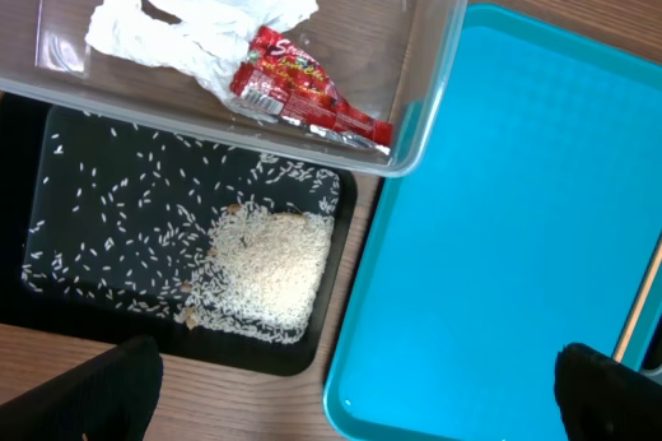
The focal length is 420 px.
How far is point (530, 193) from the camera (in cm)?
38.5
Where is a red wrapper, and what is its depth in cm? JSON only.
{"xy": [284, 86], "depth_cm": 32.5}
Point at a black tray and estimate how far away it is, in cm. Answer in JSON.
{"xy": [55, 311], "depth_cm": 35.2}
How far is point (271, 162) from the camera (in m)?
0.355
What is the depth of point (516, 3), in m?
0.357
